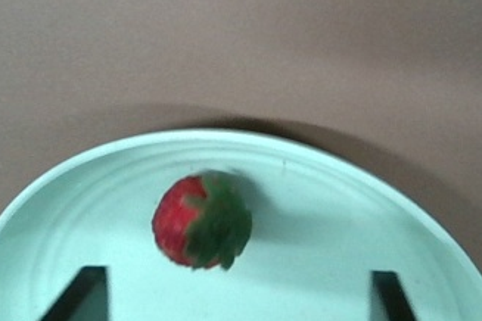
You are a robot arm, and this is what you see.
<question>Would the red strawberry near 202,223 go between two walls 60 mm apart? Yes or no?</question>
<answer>yes</answer>
